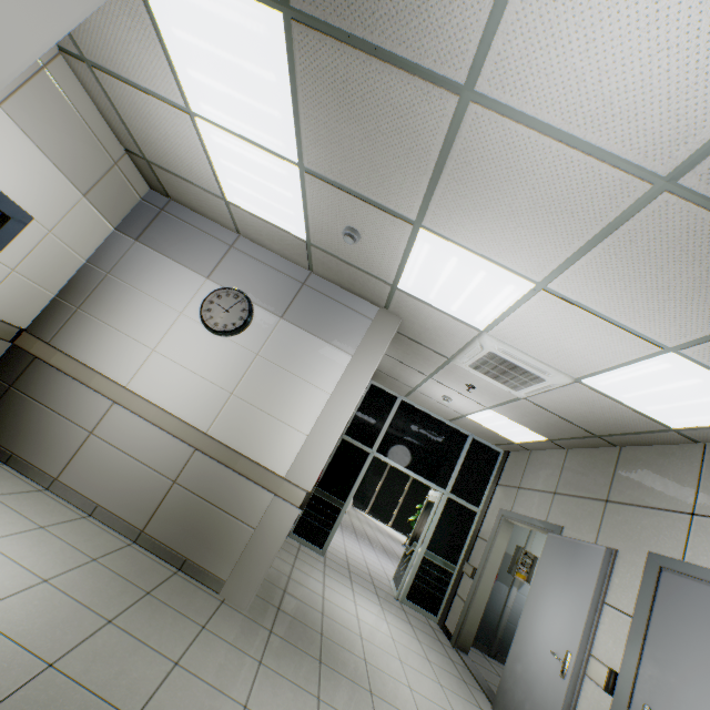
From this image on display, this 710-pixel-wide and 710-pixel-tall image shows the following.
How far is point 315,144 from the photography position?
245 centimetres

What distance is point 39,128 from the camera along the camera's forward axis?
3068 millimetres

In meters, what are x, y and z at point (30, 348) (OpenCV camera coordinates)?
(-3.41, -0.06, 3.73)

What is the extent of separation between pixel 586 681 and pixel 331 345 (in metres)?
3.98

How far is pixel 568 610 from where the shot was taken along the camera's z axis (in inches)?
136

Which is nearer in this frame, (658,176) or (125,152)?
(658,176)

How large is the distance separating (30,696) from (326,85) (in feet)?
11.0

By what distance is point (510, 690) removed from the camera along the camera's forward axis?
3783mm

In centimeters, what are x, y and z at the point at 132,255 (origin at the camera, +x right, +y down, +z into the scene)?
(-261, -116, 416)

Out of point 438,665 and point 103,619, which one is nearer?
point 103,619

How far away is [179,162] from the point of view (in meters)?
3.54

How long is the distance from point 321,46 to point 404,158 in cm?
71

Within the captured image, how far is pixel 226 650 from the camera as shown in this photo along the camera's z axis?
8.47 feet

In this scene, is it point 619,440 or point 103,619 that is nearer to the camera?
point 103,619

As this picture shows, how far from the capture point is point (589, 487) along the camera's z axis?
14.5 ft

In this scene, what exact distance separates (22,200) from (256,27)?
2.82 metres

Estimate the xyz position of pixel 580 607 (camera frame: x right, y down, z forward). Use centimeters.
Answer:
(211, 235, 331)

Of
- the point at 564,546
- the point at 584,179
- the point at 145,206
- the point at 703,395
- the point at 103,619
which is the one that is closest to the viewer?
the point at 584,179

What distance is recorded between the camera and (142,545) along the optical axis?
3330mm

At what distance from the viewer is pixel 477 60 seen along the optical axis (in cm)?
157

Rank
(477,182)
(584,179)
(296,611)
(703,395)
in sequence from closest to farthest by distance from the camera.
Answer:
(584,179) < (477,182) < (703,395) < (296,611)

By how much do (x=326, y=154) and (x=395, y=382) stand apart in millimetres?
4638

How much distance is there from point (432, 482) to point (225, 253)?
5.43m
